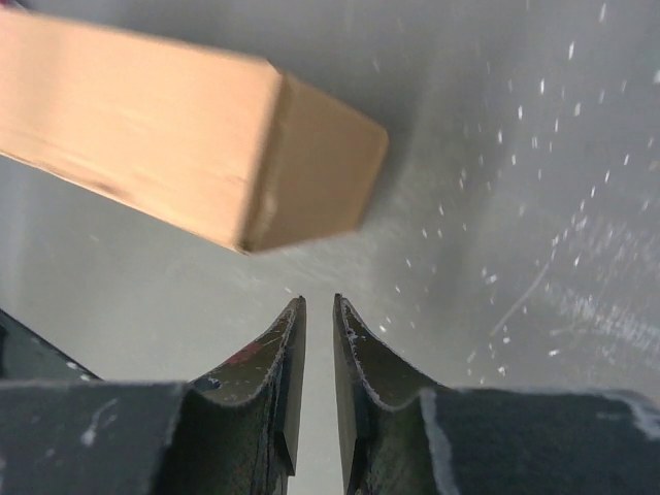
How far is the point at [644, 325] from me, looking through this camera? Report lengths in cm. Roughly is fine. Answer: 16 centimeters
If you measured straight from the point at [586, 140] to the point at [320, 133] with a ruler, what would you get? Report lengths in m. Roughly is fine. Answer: 0.11 meters
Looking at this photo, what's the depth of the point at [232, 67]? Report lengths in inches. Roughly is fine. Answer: 4 inches
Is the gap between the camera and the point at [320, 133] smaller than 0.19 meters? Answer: yes
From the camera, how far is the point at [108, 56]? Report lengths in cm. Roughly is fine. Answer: 12 centimeters
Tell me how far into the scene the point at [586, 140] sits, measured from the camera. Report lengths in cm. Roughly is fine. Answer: 16 centimeters
